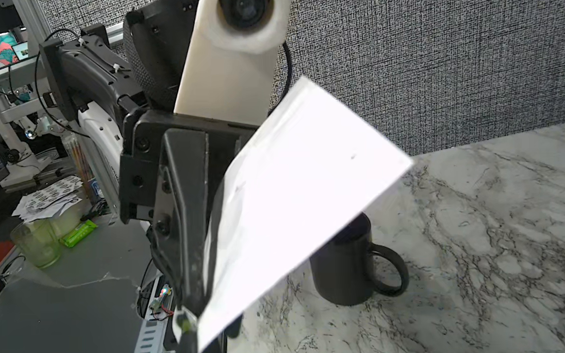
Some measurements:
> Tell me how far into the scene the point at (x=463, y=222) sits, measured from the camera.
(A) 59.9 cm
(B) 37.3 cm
A
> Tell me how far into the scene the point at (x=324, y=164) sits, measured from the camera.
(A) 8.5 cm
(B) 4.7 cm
A
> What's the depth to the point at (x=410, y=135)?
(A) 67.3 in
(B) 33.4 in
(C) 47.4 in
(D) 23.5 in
B
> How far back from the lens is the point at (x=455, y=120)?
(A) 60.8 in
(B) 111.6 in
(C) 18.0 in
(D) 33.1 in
D
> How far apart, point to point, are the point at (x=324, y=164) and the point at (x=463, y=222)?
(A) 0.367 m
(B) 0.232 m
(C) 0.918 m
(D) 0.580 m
D
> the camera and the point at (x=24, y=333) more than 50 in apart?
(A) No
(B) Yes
A
